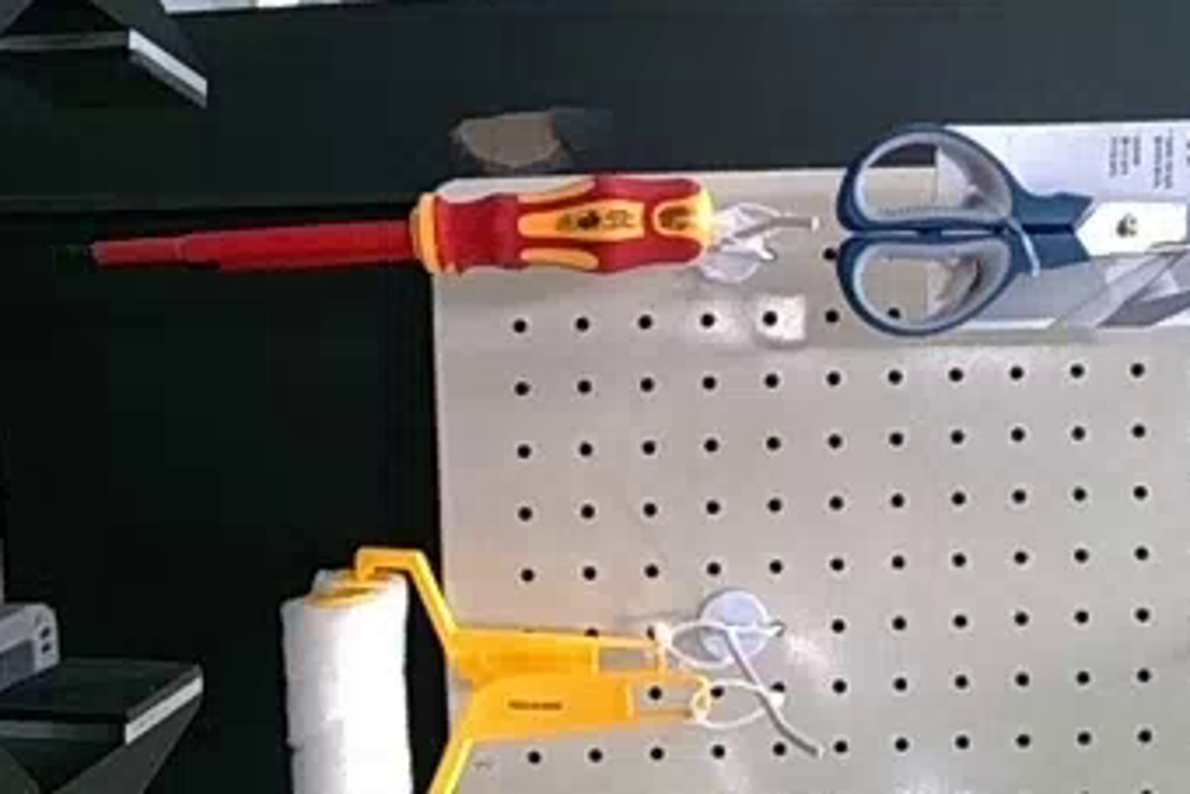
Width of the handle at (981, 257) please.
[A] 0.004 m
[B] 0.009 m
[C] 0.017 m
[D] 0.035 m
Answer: D
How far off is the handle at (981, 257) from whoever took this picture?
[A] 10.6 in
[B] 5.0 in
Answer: A
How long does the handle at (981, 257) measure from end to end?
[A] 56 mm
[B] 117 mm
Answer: A
